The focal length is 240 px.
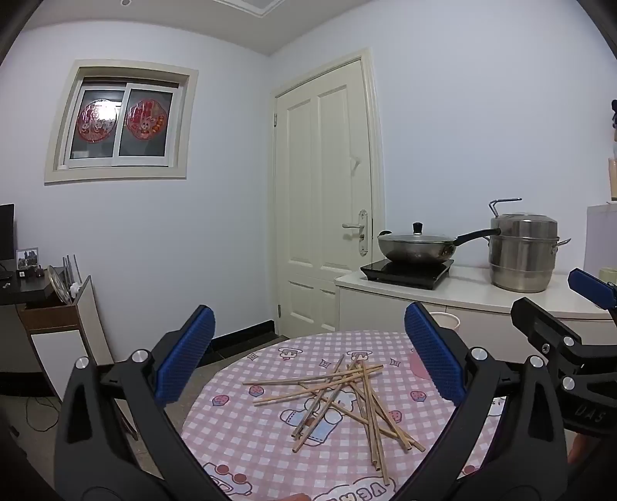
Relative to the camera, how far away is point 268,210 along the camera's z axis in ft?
6.06

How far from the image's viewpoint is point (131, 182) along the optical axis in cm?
113.4

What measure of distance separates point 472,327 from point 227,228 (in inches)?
61.42

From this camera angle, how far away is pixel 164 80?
1224mm

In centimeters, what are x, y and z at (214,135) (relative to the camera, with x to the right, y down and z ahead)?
(-69.3, -73.8, 151.0)

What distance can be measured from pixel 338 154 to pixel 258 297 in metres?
1.23

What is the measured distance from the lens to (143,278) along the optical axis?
3.974 feet

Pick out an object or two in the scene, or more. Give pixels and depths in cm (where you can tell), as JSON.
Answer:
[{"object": "pink checked cloth", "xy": [238, 436], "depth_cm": 23.3}, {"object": "cream door", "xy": [324, 200], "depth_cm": 148.0}, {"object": "cabinet", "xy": [58, 319]}]

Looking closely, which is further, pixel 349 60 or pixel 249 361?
pixel 349 60

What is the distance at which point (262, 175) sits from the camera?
1813mm

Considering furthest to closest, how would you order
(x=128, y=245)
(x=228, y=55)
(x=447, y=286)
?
(x=228, y=55)
(x=128, y=245)
(x=447, y=286)

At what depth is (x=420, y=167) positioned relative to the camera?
41.04 inches

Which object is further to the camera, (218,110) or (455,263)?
(218,110)

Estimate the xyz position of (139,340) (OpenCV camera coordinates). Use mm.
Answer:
(-1121, 672, 1154)

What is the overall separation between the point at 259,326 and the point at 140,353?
1936 millimetres

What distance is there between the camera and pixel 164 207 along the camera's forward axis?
51.38 inches

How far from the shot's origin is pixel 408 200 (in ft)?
3.63

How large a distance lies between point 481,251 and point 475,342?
0.54m
